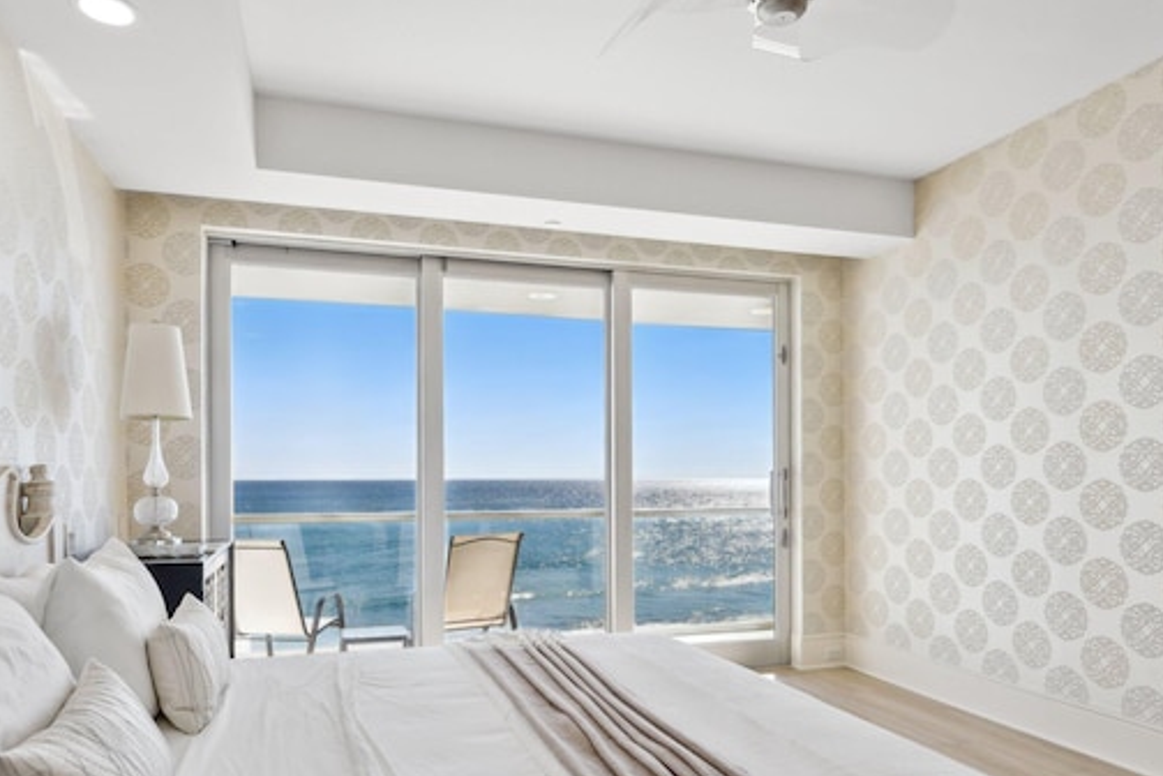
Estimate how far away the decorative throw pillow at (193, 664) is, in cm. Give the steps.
Endpoints: (184, 596), (202, 731)
Physical size: about 31.7 cm
Size in the image = sqrt((202 - 184)^2 + (731 - 596)^2) = 136 px
Focal length: about 760 px
Depth = focal length * physical size / size in the image = 760 * 31.7 / 136 = 177.1 cm
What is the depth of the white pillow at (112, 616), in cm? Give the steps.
Endpoints: (56, 566), (158, 709)
Physical size: about 39.1 cm
Size in the image = sqrt((158 - 56)^2 + (709 - 566)^2) = 176 px
Depth = focal length * physical size / size in the image = 760 * 39.1 / 176 = 168.8 cm
